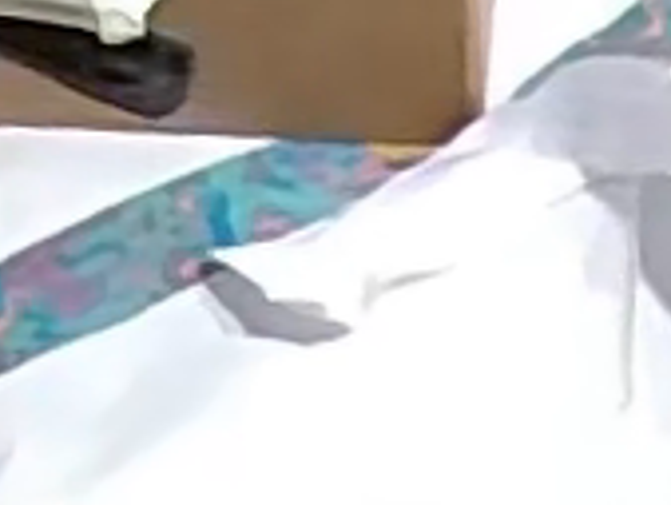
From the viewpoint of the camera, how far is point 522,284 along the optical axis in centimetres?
64.8

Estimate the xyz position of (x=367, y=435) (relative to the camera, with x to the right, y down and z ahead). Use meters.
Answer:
(0.009, 0.051, 0.626)

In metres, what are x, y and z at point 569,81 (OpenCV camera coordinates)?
(0.067, -0.049, 0.643)

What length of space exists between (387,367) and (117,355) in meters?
0.078

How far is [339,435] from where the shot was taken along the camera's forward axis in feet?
2.059

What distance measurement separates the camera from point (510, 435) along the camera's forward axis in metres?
0.625

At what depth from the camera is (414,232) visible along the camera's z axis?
25.80 inches

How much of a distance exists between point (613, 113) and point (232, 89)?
112 mm

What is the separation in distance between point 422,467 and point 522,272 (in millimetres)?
67

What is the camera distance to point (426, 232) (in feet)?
2.149

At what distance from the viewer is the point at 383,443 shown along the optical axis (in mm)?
625

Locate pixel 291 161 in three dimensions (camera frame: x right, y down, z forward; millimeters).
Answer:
(-13, -28, 680)

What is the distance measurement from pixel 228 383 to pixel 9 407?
0.208 feet

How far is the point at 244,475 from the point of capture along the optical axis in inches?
24.55

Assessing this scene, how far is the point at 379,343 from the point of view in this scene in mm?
639

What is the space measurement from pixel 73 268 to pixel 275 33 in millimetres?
97

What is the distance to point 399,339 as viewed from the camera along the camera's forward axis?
638mm

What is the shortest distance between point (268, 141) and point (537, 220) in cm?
8.8
